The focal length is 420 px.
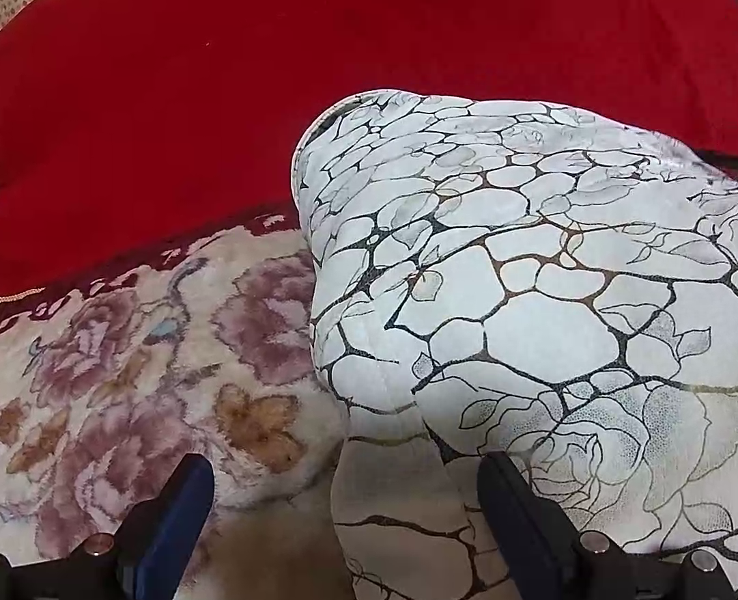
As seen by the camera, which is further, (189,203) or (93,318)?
(189,203)

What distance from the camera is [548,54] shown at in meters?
0.376

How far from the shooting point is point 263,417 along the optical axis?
0.661 feet

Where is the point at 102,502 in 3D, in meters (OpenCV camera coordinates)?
(-0.145, 0.107, 0.174)

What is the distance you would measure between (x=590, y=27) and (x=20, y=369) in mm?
707

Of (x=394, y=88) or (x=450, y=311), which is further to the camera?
(x=394, y=88)

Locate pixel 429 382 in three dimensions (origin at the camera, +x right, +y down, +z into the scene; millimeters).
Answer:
(18, 24, 122)

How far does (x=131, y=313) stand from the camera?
1.015ft

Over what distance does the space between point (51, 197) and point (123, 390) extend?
0.363 meters

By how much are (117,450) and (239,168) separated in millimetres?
304

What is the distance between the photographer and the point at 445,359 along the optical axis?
12.2 centimetres

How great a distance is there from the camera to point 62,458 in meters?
0.203

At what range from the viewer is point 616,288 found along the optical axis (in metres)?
0.119

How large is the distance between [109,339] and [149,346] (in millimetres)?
55

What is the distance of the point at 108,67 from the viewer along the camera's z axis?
40.2cm

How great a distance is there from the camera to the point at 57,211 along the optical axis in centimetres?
41.7

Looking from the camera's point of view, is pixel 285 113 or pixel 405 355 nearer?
pixel 405 355
